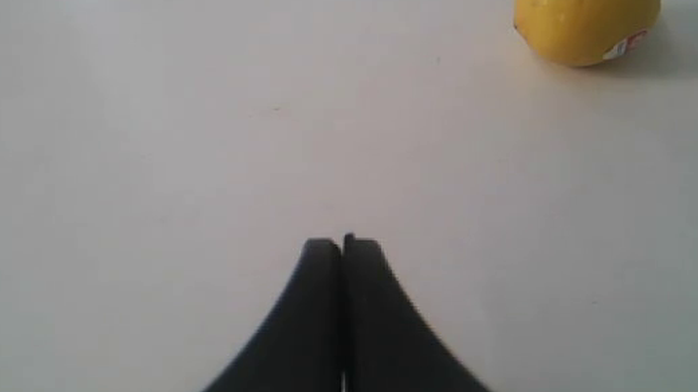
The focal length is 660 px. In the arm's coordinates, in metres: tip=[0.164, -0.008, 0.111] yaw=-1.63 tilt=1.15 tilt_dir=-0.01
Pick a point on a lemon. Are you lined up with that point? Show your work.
Lemon: pixel (585, 4)
Spot straight below the gripper: below the image
Error right in the image ≈ 0.099 m
Error up in the image ≈ 0.170 m
Image right, in the arm's axes = (cos(yaw), sin(yaw)) = (cos(-1.63), sin(-1.63)) = (-0.059, -0.998)
Image up, in the arm's axes = (-sin(yaw), cos(yaw)) = (0.998, -0.059)
Move = error right × image right + error up × image up = 0.099 × (-0.059, -0.998) + 0.170 × (0.998, -0.059) = (0.164, -0.109) m
New position = tip + move = (0.164, -0.008) + (0.164, -0.109) = (0.328, -0.117) m
Length of the move = √(0.164² + (-0.109)²) = 0.197 m
Lined up (within 0.02 m)? 0.197 ≥ 0.02, so no
